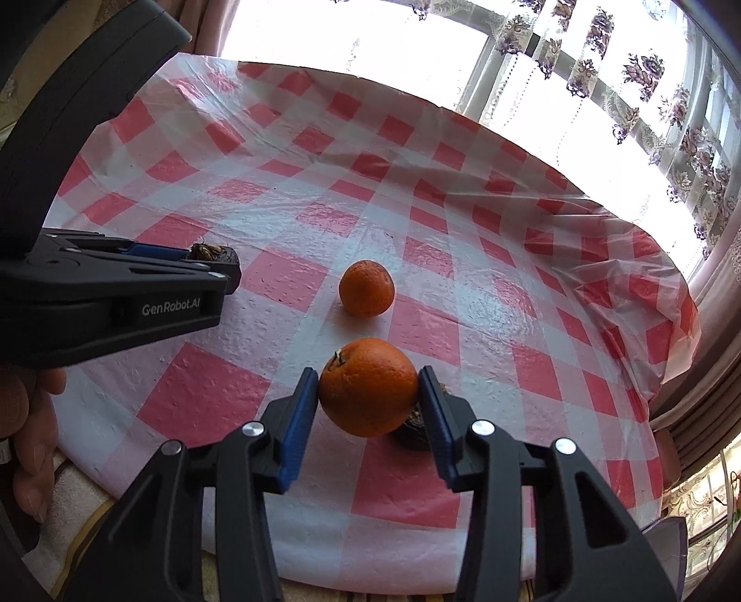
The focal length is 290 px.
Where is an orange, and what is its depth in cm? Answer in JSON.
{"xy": [369, 381], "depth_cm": 10.6}
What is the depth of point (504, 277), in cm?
33.1
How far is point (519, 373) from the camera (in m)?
0.209
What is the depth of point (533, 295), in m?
0.329
